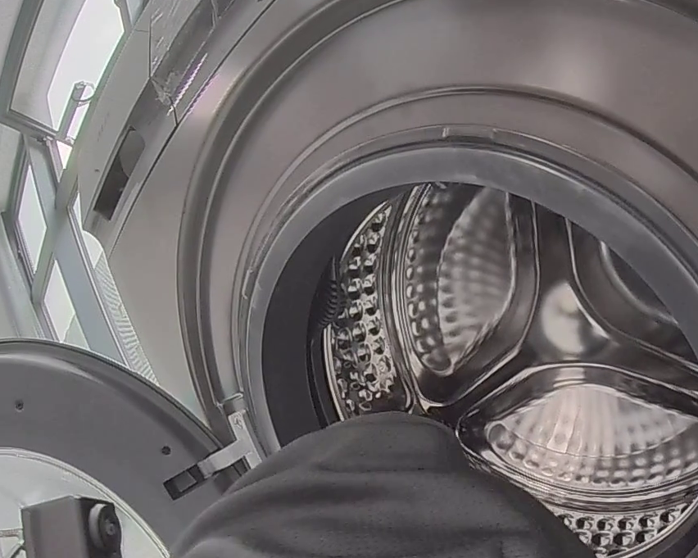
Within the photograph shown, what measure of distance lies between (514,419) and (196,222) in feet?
1.378

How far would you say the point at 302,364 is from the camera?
0.325m

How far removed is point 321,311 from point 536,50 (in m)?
0.220

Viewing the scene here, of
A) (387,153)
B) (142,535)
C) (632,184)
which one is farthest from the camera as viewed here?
(142,535)

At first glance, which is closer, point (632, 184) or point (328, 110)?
point (632, 184)

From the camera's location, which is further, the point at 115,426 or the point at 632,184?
the point at 115,426

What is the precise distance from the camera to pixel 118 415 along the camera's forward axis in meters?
0.308

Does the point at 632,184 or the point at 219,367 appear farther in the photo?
the point at 219,367

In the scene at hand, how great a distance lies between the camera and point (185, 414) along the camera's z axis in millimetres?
332

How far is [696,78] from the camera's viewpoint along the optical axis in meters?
0.109

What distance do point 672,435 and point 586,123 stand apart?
0.399m

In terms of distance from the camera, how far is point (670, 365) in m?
0.343

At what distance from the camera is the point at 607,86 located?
0.429ft

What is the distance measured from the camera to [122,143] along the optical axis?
330mm

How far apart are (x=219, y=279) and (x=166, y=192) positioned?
0.245ft

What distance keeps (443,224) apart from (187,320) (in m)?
0.313

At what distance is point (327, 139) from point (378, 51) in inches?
1.91

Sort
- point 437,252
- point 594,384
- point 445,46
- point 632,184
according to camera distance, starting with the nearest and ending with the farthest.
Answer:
point 632,184, point 445,46, point 594,384, point 437,252

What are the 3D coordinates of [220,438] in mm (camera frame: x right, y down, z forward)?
(-115, 130, 354)

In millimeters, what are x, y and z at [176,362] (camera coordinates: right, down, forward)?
(-153, 65, 372)

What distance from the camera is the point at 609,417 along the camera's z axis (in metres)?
0.397

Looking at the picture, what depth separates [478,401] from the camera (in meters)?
0.519

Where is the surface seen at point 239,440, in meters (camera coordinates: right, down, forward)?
(-0.094, 0.125, 0.336)
